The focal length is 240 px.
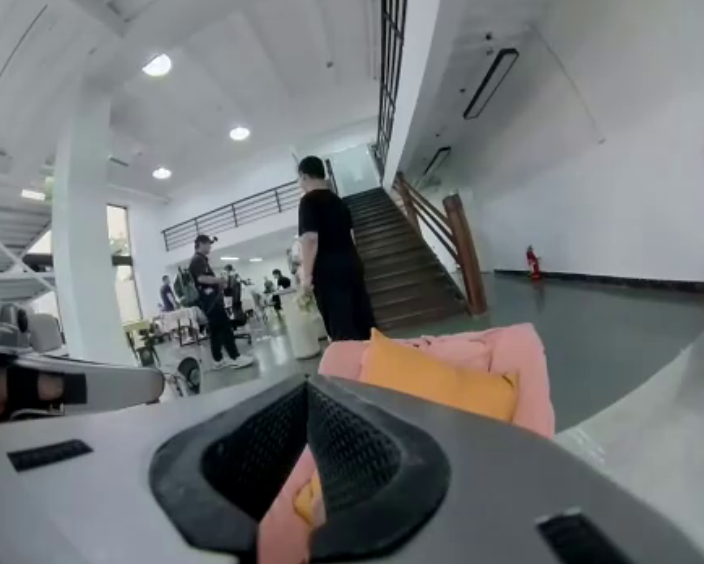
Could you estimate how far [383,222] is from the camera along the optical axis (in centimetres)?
476.7

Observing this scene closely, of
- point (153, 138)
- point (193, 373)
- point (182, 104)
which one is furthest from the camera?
point (153, 138)

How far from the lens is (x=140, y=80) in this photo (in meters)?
2.733

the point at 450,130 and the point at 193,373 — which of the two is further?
the point at 450,130

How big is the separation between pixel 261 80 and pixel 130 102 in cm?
313.7

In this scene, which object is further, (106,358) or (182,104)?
(182,104)

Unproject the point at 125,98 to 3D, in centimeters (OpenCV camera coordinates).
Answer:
(-469.6, -390.2, 290.9)

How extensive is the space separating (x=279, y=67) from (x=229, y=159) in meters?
3.558

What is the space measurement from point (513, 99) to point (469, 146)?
1.447 meters

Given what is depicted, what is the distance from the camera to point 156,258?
6.387 m

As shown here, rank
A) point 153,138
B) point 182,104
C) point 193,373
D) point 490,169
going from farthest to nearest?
point 153,138 → point 182,104 → point 490,169 → point 193,373

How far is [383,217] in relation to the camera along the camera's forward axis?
4.934 metres

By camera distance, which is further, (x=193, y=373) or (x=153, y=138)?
(x=153, y=138)

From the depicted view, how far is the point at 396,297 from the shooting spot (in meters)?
3.104

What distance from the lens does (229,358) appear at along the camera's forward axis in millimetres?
2834

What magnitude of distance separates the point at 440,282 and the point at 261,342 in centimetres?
266.1

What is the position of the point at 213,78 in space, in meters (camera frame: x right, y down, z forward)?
(-2.878, -4.450, 3.665)

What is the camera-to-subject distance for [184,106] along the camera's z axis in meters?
3.990

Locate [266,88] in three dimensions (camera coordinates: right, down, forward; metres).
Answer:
(-1.928, -4.739, 4.600)

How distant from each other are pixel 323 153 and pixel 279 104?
7.639ft

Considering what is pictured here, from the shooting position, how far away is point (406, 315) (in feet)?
9.247

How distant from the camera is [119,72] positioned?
0.732 meters

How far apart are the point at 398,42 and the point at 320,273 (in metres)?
3.004
